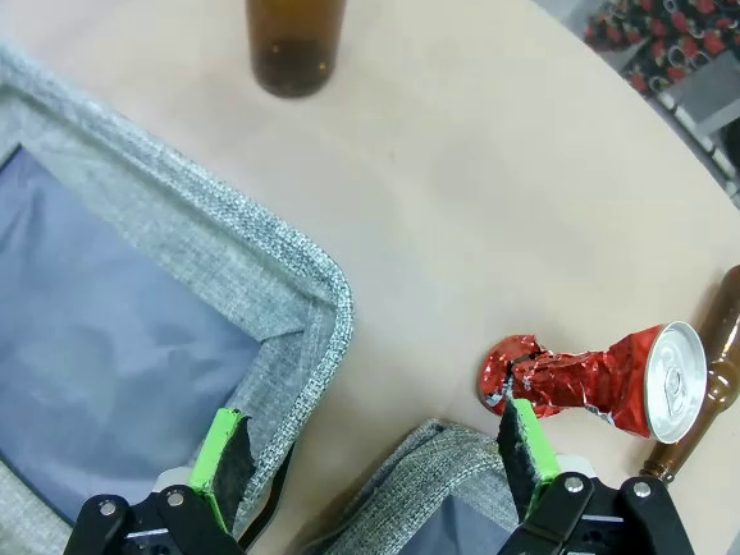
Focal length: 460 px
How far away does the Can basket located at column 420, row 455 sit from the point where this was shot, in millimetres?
It's roughly 209 millimetres from the lens.
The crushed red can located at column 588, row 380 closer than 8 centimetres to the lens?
no
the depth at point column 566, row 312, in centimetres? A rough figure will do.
About 28 centimetres.
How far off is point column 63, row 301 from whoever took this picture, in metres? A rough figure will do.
Looks like 0.23 metres.
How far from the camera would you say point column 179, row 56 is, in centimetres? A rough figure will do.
Approximately 27 centimetres.
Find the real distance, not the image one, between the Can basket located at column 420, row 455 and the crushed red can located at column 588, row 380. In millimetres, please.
My estimate is 86 millimetres.
